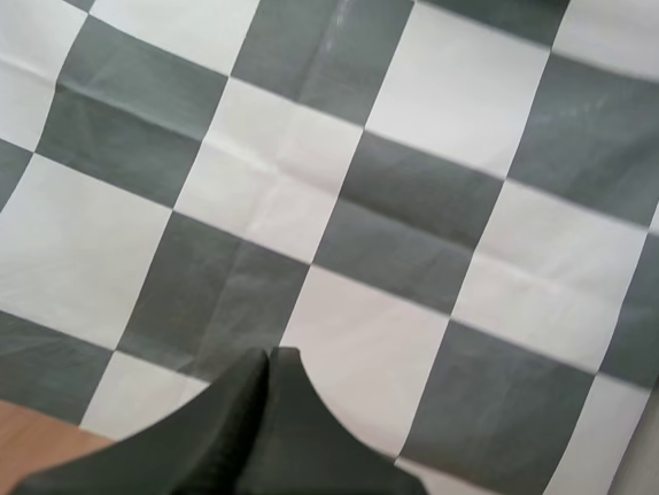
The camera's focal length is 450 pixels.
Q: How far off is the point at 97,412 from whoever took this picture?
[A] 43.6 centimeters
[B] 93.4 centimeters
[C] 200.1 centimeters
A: A
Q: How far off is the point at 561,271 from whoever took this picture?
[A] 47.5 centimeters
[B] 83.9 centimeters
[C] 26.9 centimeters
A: A
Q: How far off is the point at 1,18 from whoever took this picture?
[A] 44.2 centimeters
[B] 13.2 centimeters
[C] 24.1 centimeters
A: A
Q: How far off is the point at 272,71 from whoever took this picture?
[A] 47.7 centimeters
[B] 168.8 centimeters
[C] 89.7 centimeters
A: A
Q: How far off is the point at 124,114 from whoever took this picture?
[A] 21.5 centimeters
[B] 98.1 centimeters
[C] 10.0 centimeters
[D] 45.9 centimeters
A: D
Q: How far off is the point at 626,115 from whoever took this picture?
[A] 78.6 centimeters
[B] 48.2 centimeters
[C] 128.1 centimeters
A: B
